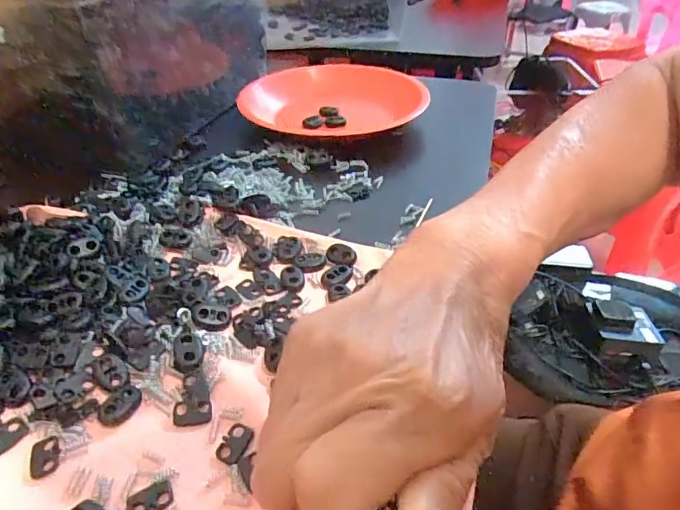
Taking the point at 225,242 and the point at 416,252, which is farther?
the point at 225,242

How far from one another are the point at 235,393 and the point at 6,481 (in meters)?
0.101

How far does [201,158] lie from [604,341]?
50.7 centimetres

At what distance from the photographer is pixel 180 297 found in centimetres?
28.3

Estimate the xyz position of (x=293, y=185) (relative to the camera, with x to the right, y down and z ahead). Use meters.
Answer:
(-0.039, -0.058, 0.400)

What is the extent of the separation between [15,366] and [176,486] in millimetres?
109

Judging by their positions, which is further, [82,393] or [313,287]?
[313,287]

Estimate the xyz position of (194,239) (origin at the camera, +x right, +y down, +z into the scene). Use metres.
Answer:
(-0.100, -0.011, 0.331)

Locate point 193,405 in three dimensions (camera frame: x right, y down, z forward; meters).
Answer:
(-0.072, 0.073, 0.234)

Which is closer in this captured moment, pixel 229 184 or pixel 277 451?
pixel 277 451

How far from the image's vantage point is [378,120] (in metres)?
0.533

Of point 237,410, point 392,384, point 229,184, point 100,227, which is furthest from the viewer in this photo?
point 229,184

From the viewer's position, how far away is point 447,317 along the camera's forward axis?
0.175 meters

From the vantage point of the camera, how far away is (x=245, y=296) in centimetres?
29.4

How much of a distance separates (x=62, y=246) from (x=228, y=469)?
18.4cm

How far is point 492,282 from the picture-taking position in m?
0.203

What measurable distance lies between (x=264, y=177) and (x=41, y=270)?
182 millimetres

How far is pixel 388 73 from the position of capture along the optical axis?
0.550 meters

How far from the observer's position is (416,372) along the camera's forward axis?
149 millimetres

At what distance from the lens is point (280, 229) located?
0.339 metres

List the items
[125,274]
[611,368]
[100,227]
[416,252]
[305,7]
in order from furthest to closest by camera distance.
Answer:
[305,7], [611,368], [100,227], [125,274], [416,252]

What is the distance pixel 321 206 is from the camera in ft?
1.237

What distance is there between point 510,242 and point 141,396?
0.192 metres
